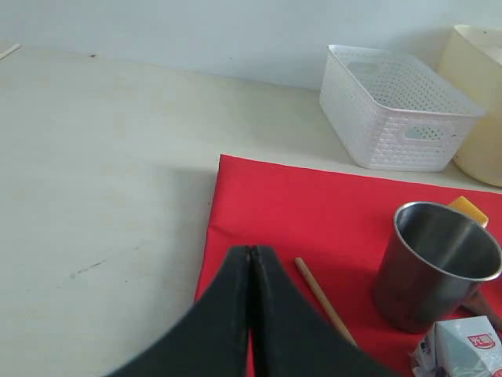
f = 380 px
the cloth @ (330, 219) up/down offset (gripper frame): down: 11.0 cm
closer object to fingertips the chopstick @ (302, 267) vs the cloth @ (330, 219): the chopstick
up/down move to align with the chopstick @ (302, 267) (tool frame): down: 12.4 cm
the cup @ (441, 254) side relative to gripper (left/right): right
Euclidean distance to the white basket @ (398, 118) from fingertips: 37.4 cm
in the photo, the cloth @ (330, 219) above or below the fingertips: above
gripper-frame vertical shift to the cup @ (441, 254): down: 10.5 cm
